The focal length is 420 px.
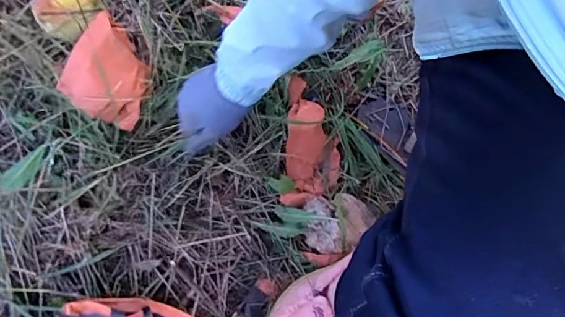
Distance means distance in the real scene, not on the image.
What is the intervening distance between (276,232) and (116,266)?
8.76 inches

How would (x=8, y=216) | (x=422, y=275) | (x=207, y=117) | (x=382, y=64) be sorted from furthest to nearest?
(x=382, y=64)
(x=8, y=216)
(x=207, y=117)
(x=422, y=275)

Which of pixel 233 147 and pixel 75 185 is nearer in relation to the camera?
pixel 75 185

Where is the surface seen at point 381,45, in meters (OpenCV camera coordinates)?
(0.136, -0.156, 0.569)

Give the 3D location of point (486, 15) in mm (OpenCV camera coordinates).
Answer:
(138, -97, 276)

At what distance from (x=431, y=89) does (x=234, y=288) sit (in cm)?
41.6

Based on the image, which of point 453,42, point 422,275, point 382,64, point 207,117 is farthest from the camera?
point 382,64

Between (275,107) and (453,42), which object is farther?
(275,107)

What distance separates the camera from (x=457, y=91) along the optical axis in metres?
0.27

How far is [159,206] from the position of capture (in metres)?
0.57

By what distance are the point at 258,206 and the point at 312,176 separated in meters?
0.09

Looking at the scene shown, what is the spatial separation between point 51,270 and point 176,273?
6.01 inches

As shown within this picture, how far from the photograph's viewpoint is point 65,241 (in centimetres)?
55.6

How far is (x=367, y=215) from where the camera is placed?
0.62 m

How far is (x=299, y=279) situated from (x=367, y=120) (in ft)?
0.86

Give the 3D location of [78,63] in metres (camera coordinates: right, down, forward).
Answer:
(-0.246, -0.116, 0.524)

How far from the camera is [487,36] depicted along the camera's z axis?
0.27m

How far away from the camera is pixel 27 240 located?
562mm

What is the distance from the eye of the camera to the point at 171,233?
1.875 ft

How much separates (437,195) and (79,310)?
45.9cm

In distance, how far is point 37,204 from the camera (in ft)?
1.83

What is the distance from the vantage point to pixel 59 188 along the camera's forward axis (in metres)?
0.56

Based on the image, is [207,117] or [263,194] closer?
[207,117]
